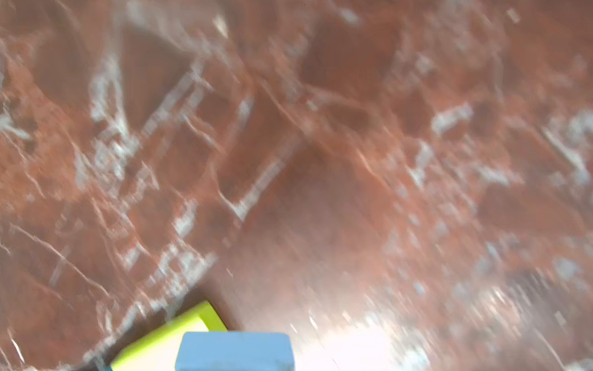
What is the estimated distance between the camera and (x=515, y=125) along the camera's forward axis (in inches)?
5.93

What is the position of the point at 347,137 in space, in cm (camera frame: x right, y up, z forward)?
(2.0, 1.8, 15.3)

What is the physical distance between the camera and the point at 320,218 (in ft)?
0.519

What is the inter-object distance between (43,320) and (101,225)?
0.072m

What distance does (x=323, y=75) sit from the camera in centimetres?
14.9

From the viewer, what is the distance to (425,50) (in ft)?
0.482

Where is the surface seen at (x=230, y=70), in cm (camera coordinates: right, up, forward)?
(-3.0, 4.7, 14.9)

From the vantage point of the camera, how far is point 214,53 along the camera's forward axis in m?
0.148

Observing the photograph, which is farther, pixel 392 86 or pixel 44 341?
pixel 44 341

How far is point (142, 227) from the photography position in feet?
0.529

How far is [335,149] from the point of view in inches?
6.04

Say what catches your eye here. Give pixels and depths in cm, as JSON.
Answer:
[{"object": "light blue block", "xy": [233, 367], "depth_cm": 7.6}]

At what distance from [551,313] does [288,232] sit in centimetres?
11.3

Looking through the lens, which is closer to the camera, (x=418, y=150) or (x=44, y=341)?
(x=418, y=150)

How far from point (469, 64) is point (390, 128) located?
0.034 metres

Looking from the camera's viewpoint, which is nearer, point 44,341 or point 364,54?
point 364,54

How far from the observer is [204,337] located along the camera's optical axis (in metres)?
0.083

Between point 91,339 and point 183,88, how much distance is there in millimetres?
141
